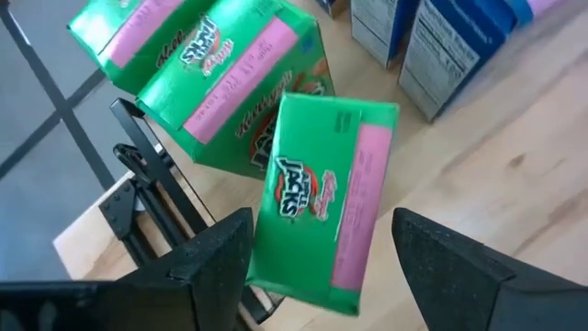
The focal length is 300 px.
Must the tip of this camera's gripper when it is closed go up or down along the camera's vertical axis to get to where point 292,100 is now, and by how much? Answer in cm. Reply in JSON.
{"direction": "up", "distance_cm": 4.3}

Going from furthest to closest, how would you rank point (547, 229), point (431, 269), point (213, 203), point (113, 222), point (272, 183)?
point (113, 222) > point (547, 229) > point (213, 203) > point (272, 183) > point (431, 269)

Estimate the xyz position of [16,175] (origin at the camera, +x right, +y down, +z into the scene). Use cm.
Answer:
(-147.0, 3.6, 154.9)

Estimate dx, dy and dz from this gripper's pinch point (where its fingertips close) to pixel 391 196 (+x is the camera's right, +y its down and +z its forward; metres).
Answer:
(0.058, 0.001, 0.104)

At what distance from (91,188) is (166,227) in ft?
4.39

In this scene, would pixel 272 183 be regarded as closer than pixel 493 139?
Yes

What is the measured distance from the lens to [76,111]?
1501 millimetres

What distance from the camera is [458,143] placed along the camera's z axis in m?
0.21

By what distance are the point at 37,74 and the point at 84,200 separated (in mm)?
773

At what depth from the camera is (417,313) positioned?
0.33 m

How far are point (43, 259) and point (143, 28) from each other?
185.9cm

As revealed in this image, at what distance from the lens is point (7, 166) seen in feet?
5.14

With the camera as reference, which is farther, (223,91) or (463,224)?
(463,224)

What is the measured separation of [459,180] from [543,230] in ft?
0.32

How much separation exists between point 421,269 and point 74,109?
1867mm

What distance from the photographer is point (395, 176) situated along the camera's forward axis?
0.701 feet

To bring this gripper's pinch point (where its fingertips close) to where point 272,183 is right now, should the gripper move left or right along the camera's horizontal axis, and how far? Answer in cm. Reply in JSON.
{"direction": "left", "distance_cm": 1.8}

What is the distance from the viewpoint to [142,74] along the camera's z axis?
13.2 centimetres

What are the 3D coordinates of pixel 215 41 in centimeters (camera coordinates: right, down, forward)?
(-3.1, -4.9, 11.4)

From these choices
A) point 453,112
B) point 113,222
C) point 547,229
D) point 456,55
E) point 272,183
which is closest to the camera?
point 272,183

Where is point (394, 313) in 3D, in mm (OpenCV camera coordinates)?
(112, 167, 338)

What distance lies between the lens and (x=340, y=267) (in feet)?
0.32

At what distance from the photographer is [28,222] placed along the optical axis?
1.50m

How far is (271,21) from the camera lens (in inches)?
4.35

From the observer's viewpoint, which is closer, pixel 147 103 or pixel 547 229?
pixel 147 103

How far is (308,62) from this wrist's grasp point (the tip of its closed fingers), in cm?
6.8

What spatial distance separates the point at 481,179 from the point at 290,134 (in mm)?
313
